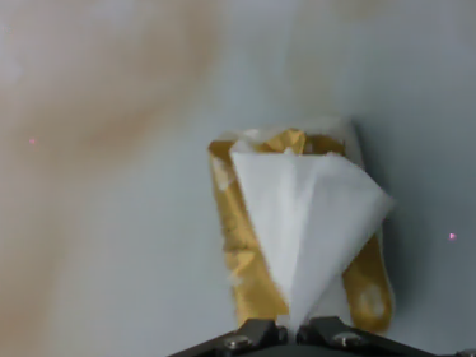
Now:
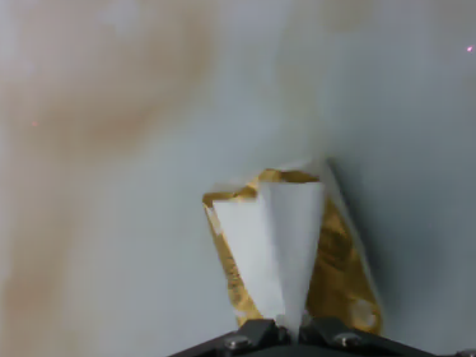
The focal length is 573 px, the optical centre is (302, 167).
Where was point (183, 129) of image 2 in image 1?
[191, 134]
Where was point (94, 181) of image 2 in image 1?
[97, 194]
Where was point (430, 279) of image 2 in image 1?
[465, 289]
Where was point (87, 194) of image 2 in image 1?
[90, 208]
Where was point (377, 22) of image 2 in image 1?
[396, 11]
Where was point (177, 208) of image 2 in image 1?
[187, 220]
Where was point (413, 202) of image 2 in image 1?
[442, 205]
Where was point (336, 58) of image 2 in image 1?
[353, 51]
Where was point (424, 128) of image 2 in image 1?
[452, 124]
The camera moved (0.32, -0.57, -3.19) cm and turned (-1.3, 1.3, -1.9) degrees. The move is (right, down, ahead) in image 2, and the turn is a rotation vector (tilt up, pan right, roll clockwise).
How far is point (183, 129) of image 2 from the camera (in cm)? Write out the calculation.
In image 1: (191, 134)
Lens distortion: small
Corrected for the turn = (191, 134) rotated by (1.3, -1.3, 1.9) degrees = (179, 117)
Shift in y = 117 - 129 = -12 px
Pixels from centre = 117 - 167 = -50 px
Depth = (focal length * move down - pixels from centre * move ahead) / shift = (573 * (-0.57) - (-50) * (-3.19)) / (-12) = (-326.61 - 159.5) / (-12) = -486.11 / (-12) = 40.5 cm
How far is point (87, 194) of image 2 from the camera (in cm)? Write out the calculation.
In image 1: (90, 208)
Lens distortion: small
Corrected for the turn = (90, 208) rotated by (1.3, -1.3, 1.9) degrees = (74, 188)
Shift in x = 74 - 87 = -13 px
Pixels from centre = 74 - 302 = -228 px
Depth = (focal length * move right - pixels from centre * move ahead) / shift = (573 * 0.32 - (-228) * (-3.19)) / (-13) = (183.36 - 727.32) / (-13) = -543.96 / (-13) = 41.8 cm
